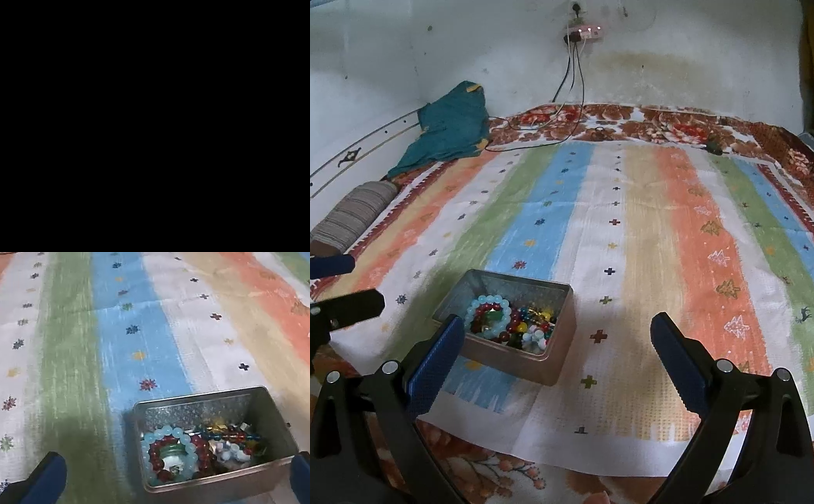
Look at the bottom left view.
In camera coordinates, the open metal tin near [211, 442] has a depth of 0.296 meters.
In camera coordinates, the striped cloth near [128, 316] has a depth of 0.460 meters.
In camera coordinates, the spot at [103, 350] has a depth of 0.405 meters.
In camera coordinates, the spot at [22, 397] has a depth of 0.336 meters.
